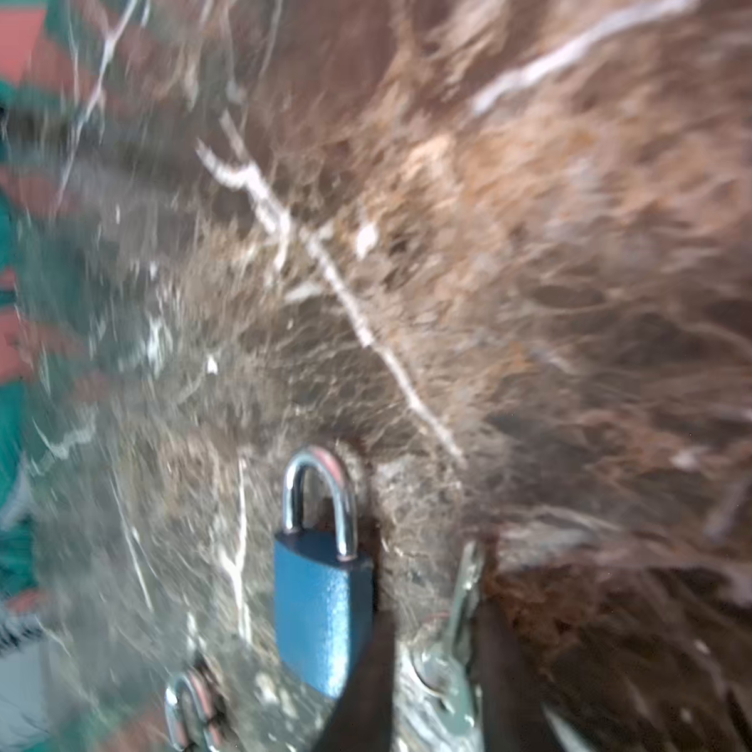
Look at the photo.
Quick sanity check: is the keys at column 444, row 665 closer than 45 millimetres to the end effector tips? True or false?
True
